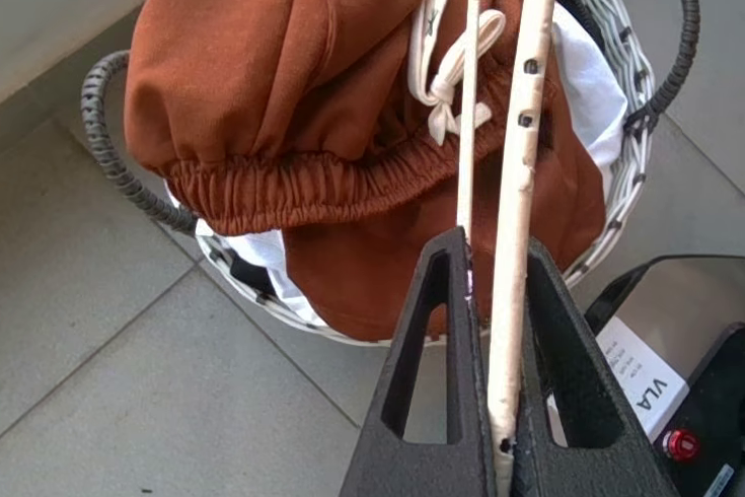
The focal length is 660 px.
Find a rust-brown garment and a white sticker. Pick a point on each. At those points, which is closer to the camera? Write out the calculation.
Rust-brown garment: at (276, 122), depth ≈ 32.5 cm
White sticker: at (654, 387), depth ≈ 58.5 cm
Depths: 32.5 < 58.5
Closer to the camera: rust-brown garment
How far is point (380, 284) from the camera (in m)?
0.393
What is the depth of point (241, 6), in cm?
32.6
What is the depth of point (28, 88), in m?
0.708
